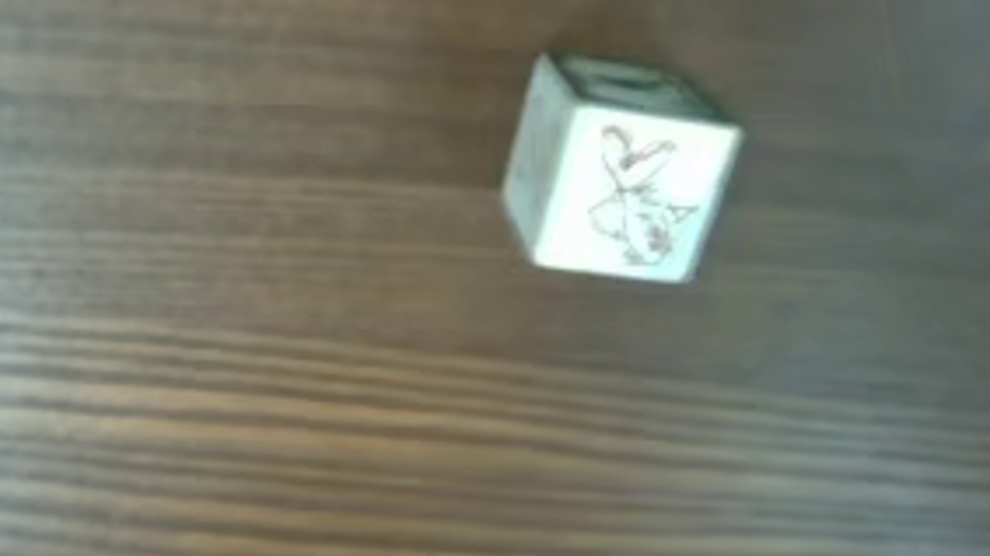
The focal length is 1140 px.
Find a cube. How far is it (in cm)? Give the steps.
Position in the image: (624, 145)
Opposite edges: (517, 147), (717, 197)
Apparent span = √((717 − 517)² + (197 − 147)²) = 206 px
Actual span ≈ 3.7 cm
Distance = focal length × actual span ÷ apparent span = 1140 × 3.7 ÷ 206 = 20.5 cm
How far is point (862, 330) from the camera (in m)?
0.251
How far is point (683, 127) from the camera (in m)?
0.190
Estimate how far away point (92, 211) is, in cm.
21.6
